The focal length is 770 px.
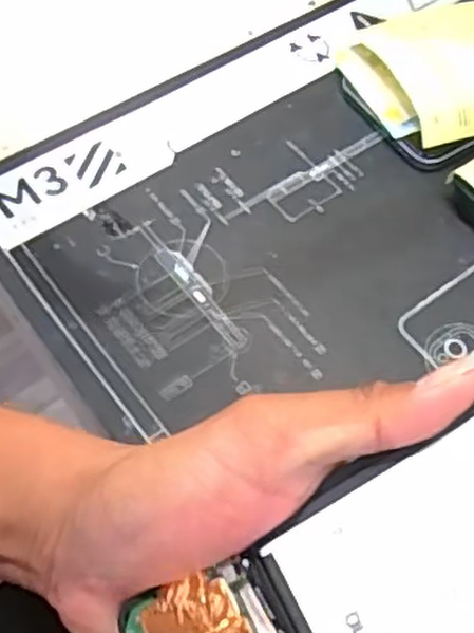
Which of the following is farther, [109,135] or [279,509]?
[109,135]

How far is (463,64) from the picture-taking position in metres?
0.393

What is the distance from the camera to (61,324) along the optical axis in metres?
0.348

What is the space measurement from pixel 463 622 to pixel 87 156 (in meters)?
0.286

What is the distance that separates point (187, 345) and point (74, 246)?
0.250 feet

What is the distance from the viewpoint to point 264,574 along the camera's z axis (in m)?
0.229

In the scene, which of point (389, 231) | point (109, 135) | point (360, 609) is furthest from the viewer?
point (109, 135)

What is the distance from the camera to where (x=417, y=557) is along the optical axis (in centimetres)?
21.9

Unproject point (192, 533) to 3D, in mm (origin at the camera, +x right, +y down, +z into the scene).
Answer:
(-12, 61, 221)

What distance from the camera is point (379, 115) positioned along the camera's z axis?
15.57 inches

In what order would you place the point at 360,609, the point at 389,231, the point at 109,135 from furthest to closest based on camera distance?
the point at 109,135, the point at 389,231, the point at 360,609

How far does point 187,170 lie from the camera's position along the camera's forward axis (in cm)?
39.3

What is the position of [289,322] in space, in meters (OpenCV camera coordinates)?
(0.024, 0.003, 0.348)

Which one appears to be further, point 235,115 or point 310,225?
point 235,115

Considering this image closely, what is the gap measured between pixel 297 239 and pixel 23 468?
0.565 ft

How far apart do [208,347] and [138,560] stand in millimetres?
130

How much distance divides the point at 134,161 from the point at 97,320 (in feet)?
0.308

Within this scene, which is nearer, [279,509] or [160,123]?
[279,509]

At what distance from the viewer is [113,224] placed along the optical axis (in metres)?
0.376

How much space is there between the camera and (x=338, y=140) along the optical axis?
0.397 metres

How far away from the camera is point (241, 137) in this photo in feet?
1.325

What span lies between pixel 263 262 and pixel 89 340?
8.6cm

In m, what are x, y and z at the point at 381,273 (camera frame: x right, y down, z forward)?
(0.067, -0.020, 0.354)
